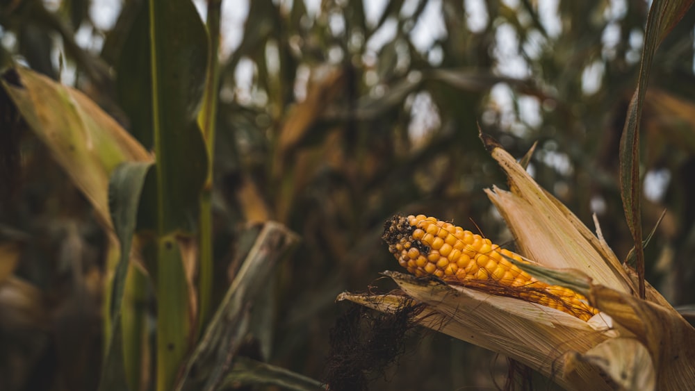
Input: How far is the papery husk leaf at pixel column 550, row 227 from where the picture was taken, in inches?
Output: Roughly 22.0 inches
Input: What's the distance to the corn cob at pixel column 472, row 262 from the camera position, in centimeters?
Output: Roughly 53.6 centimeters
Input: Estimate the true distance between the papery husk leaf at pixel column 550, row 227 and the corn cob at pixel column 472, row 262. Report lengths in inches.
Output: Roughly 2.7 inches
